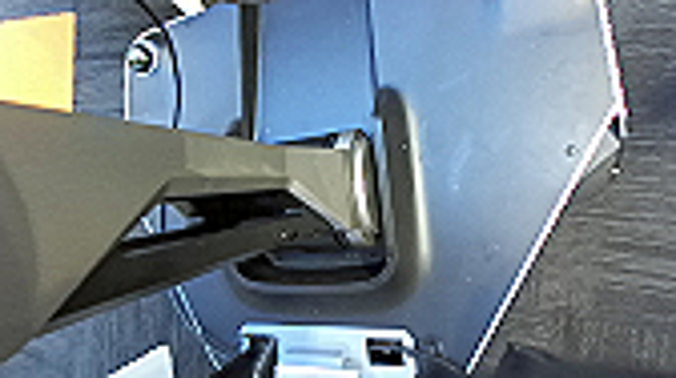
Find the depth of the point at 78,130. Around 12.3 centimeters
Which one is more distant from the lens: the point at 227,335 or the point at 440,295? The point at 227,335
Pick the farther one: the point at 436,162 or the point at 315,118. The point at 315,118
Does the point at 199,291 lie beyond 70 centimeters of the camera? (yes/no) No
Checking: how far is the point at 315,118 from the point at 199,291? Around 29.4 centimeters
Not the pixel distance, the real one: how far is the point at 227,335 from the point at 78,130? Around 41.9 centimeters
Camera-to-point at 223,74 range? Around 51.5 centimeters
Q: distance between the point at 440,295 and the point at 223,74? Around 41.9 centimeters
